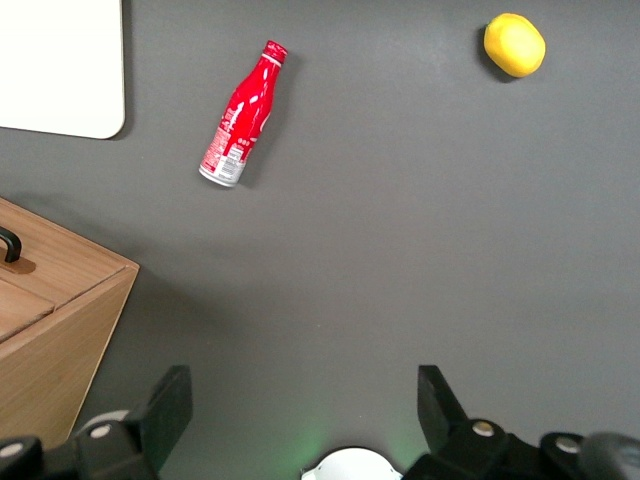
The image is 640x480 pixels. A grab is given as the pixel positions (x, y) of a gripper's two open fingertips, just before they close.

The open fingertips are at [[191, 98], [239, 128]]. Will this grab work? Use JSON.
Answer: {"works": false, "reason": "finger_hits_object"}

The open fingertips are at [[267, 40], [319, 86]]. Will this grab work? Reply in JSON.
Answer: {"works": false, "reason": "off_balance"}

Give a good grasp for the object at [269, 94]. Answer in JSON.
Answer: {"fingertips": [[223, 102], [272, 128]]}

